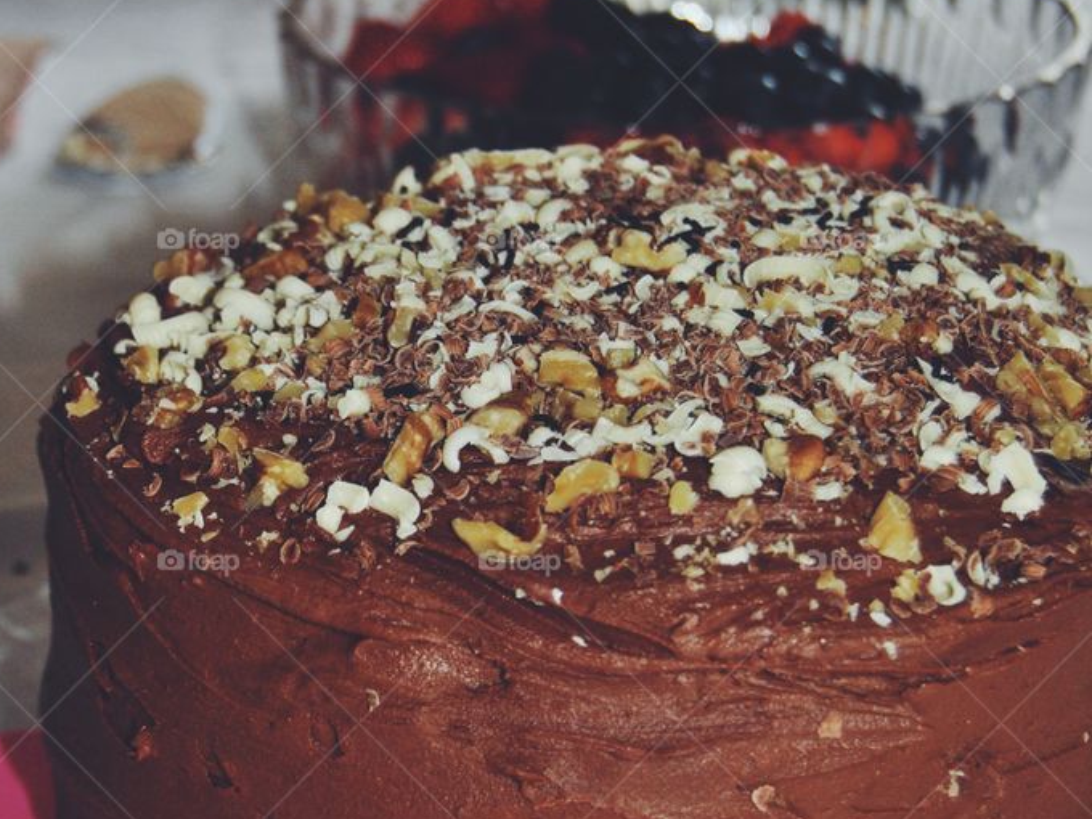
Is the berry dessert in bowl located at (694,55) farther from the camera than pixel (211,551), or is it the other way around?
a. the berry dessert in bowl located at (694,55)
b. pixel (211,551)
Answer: a. the berry dessert in bowl located at (694,55)
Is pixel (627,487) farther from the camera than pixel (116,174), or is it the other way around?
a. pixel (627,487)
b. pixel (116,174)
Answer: b. pixel (116,174)
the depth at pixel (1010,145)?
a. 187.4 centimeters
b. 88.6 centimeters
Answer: b. 88.6 centimeters
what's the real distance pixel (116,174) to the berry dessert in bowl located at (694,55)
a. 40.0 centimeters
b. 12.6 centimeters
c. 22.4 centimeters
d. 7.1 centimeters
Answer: c. 22.4 centimeters
